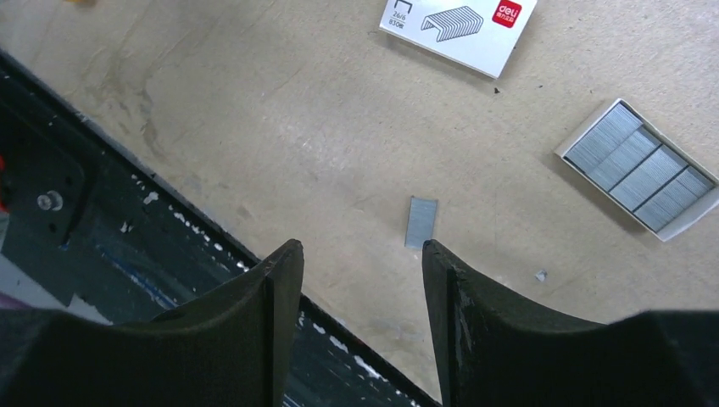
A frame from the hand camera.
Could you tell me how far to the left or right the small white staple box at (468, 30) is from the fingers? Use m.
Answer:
right 0.042 metres
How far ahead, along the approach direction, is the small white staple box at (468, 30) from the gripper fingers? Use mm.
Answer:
63 millimetres
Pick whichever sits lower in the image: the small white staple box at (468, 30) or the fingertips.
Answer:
the fingertips
